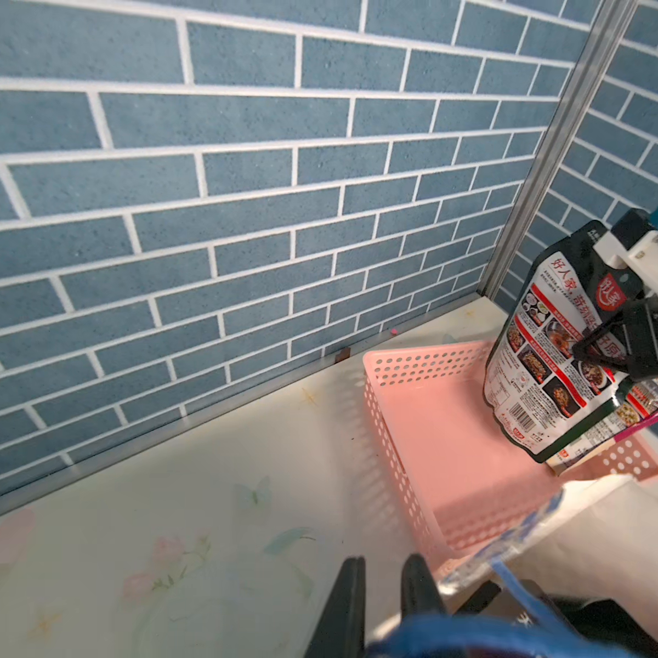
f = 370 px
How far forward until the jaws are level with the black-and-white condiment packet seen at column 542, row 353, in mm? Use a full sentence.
The along-axis distance from the fingertips to the black-and-white condiment packet seen at column 542, row 353 works out to 319 millimeters.
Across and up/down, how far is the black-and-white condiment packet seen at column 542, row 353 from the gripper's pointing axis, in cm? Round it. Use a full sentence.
The in-plane displacement from the gripper axis to the black-and-white condiment packet seen at column 542, row 353 amounts to 18 centimeters to the right and 11 centimeters down.
